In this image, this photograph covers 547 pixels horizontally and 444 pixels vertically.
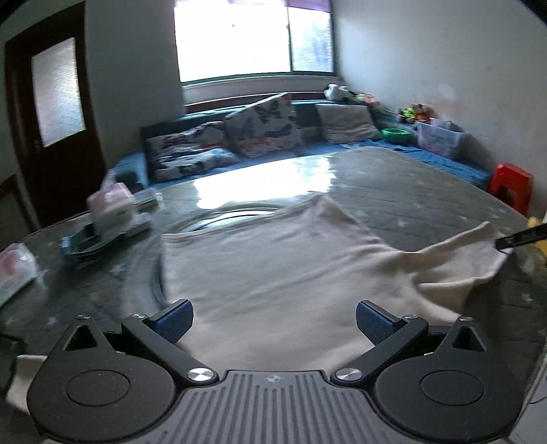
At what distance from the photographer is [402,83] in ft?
6.685

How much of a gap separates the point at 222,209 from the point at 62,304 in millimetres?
319

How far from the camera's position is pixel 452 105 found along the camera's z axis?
1.639m

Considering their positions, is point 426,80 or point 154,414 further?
point 426,80

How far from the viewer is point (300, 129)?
6.986 feet

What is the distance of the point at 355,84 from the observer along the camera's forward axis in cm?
264.9

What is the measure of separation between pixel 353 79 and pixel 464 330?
134.80 inches

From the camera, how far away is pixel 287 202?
17.87 inches

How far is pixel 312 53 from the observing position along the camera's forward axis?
2.622 meters

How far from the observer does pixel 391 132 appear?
78.76 inches

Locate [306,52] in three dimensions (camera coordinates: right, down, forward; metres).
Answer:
(0.395, -2.402, 2.594)

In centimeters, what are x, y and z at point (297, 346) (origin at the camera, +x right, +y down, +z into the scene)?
(2.0, 9.5, 21.4)

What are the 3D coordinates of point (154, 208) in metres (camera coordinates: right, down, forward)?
(-0.250, -0.067, 0.483)

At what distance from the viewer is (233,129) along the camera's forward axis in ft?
6.162

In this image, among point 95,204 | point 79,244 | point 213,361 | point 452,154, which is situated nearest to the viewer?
point 213,361

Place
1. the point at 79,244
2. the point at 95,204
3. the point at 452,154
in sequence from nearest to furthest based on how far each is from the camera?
the point at 79,244 < the point at 95,204 < the point at 452,154

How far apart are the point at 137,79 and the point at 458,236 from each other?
2.255 m

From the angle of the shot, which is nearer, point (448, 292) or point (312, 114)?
point (448, 292)

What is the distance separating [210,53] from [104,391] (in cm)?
308.3

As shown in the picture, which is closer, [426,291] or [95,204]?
[426,291]

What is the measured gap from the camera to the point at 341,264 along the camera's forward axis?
0.301 m

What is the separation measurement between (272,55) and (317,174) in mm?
2825

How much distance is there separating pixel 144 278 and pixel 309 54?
134.95 inches
